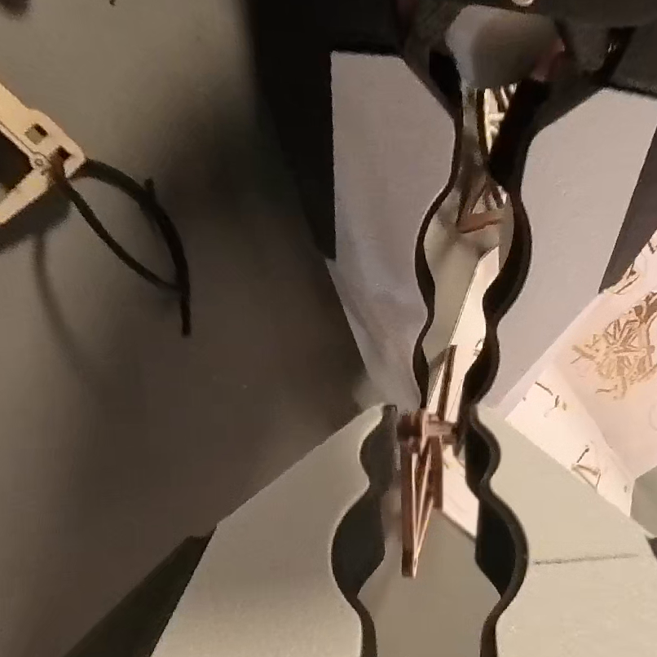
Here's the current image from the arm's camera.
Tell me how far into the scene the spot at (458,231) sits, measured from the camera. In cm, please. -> 23.1 centimeters
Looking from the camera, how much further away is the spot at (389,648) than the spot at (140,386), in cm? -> 3.4 centimeters
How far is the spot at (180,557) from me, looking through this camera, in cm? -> 9.2 centimeters
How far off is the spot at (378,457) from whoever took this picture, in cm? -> 11.8 centimeters
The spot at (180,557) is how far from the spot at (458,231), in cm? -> 16.6 centimeters
